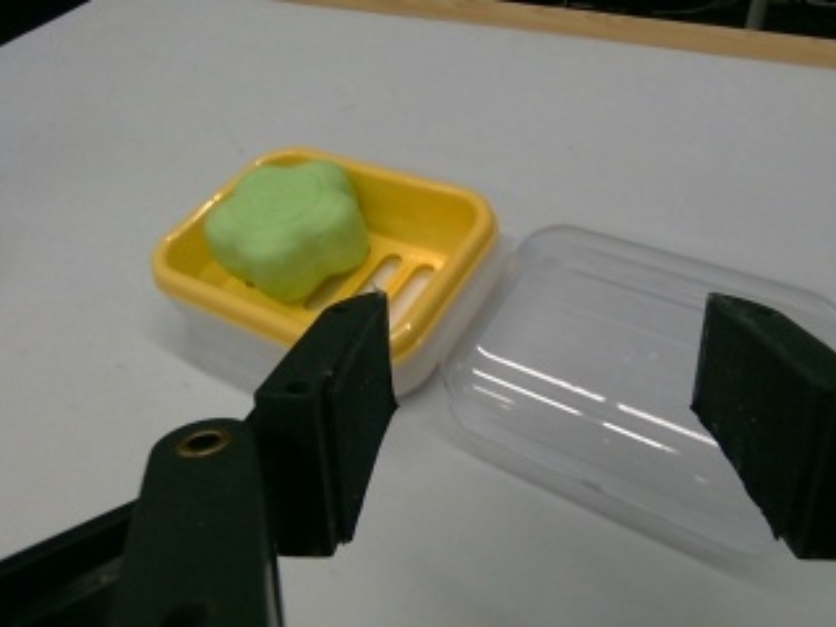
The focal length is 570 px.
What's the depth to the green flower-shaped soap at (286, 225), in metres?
0.224 metres.
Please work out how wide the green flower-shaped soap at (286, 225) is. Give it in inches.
2.3 inches.
